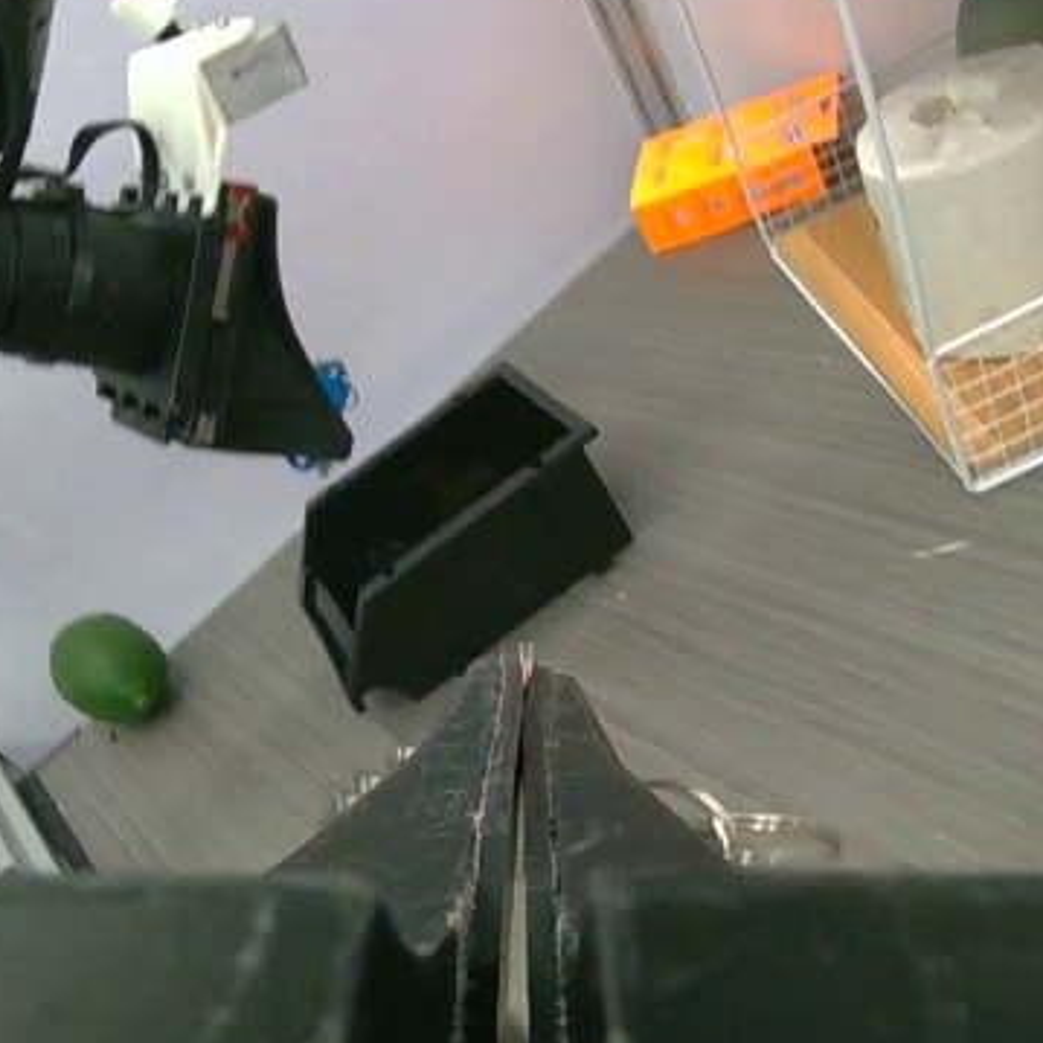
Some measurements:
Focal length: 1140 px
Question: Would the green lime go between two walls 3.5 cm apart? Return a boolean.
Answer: False

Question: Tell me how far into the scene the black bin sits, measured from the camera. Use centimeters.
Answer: ~55.3 cm.

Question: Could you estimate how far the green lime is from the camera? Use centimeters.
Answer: ~67.7 cm.

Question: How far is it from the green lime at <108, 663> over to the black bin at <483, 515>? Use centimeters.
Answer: ~27.4 cm.

